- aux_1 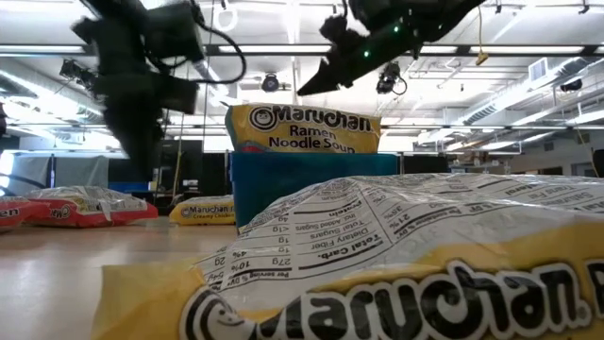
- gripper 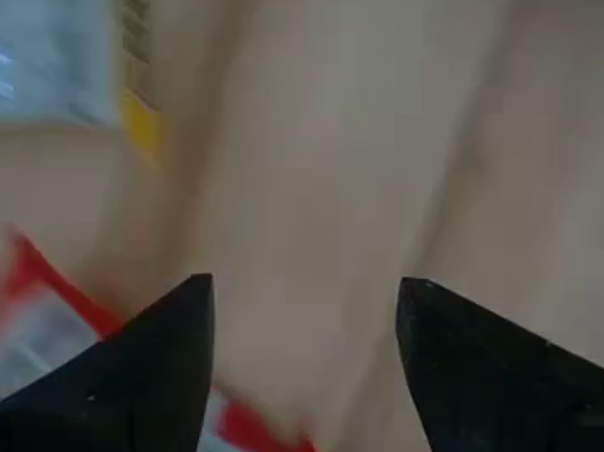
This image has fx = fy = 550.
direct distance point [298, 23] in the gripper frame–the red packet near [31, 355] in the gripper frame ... 5.2 in.
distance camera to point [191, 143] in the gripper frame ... 6.6 in.
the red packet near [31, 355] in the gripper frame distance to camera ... 6.6 in.
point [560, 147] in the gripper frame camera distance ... 7.2 in.
